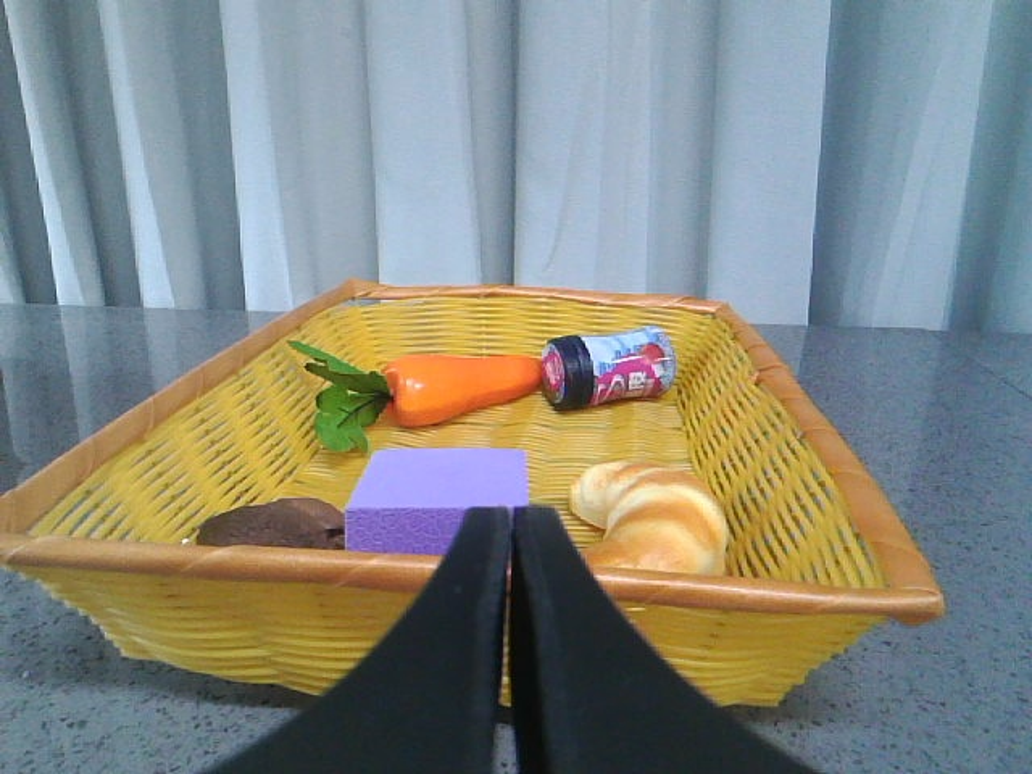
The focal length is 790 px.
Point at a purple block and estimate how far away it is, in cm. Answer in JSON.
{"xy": [439, 502], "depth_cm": 26.1}
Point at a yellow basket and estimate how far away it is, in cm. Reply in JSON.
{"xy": [774, 589], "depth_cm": 21.3}
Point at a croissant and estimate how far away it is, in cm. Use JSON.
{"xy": [653, 513], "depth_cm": 31.2}
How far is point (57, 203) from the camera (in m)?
0.75
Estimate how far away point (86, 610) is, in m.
0.24
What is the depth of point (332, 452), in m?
0.45
